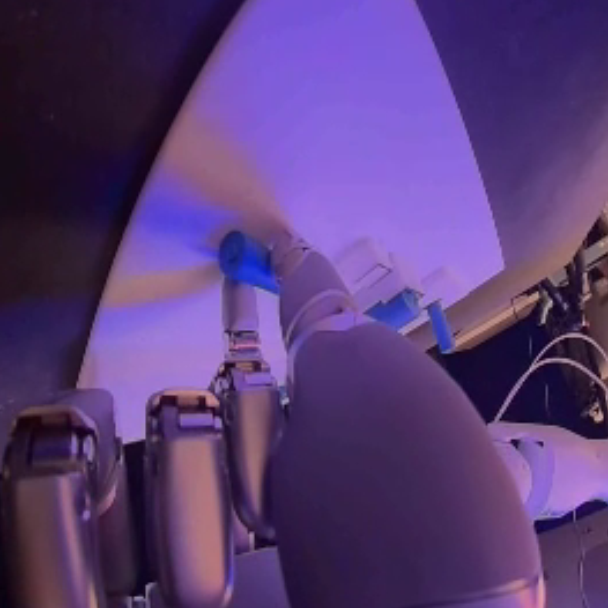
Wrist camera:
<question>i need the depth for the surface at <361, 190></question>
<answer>~128 mm.</answer>
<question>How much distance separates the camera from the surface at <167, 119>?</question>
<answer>~74 mm.</answer>
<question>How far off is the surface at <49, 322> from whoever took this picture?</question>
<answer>~105 mm.</answer>
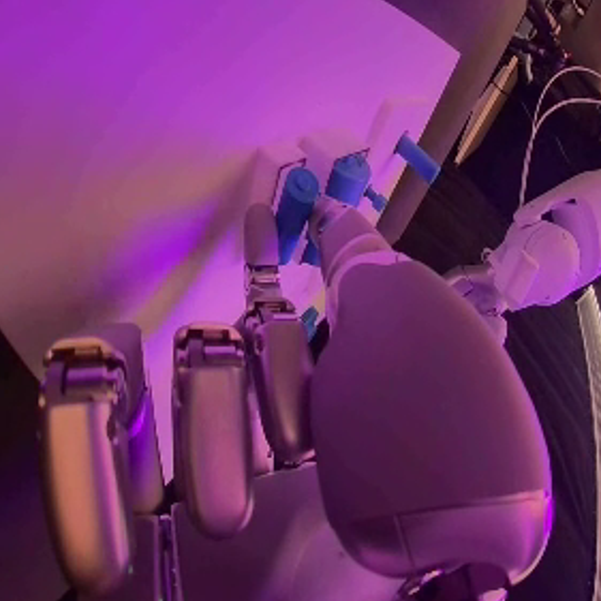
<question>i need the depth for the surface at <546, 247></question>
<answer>~261 mm.</answer>
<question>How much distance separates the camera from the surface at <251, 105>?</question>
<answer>~100 mm.</answer>
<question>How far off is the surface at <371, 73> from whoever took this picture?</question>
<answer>~146 mm.</answer>
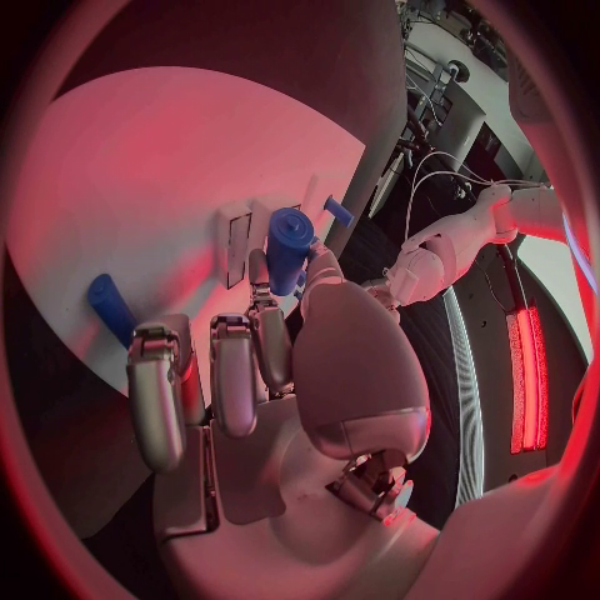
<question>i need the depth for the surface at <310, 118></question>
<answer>~108 mm.</answer>
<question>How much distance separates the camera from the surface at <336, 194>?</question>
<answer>~247 mm.</answer>
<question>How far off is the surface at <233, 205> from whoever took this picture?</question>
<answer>~101 mm.</answer>
